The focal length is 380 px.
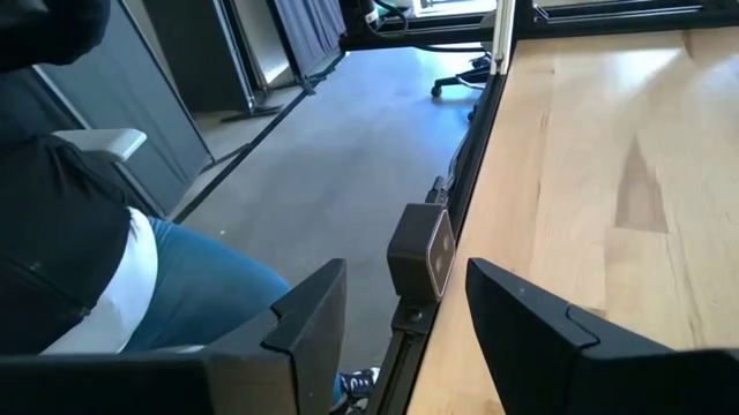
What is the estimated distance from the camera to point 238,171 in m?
2.079

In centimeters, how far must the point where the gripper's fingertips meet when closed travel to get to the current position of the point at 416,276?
11.1

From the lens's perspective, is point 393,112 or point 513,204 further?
point 393,112

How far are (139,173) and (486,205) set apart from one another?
6.292ft

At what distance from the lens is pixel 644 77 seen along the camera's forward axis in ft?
1.285

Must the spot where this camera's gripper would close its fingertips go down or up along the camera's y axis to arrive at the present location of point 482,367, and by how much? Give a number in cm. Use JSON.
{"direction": "down", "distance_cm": 7.0}

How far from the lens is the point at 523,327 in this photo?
0.074 m

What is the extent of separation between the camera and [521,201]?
295mm

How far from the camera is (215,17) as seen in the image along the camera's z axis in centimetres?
242.4

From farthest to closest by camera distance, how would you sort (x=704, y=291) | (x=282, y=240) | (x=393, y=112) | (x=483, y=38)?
(x=393, y=112), (x=282, y=240), (x=483, y=38), (x=704, y=291)

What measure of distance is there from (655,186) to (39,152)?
0.683 meters

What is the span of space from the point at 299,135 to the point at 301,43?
1.022m

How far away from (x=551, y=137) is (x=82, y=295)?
0.606m

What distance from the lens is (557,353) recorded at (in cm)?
6.3

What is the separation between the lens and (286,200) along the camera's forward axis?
5.800 feet

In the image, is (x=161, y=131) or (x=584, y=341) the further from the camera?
(x=161, y=131)

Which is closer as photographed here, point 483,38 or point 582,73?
point 582,73

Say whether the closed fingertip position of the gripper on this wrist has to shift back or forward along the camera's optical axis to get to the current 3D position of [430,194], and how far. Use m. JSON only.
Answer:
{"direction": "forward", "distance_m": 0.148}

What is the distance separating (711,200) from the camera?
10.21 inches

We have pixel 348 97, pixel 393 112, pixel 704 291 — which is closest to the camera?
pixel 704 291

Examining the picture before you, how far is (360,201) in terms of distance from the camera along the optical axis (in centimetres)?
164.0

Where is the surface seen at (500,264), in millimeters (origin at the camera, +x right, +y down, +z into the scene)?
(85, 39, 256)

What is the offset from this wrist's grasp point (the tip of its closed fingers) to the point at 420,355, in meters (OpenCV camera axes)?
(0.015, 0.068, 0.110)

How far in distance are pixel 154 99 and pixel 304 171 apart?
857mm

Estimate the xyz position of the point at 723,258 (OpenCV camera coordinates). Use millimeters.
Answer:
(211, 31, 226)

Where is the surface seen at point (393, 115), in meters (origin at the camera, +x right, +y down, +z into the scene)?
(0.094, -0.531, 2.167)

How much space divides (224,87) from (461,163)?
9.196ft
